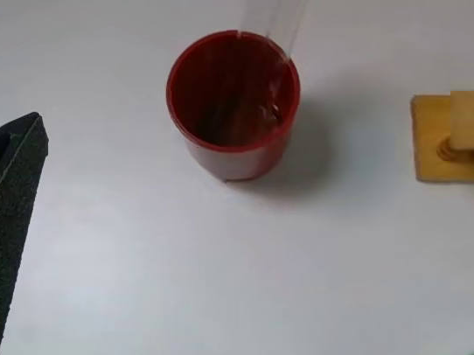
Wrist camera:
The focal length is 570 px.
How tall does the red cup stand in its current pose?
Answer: It's 96 millimetres tall.
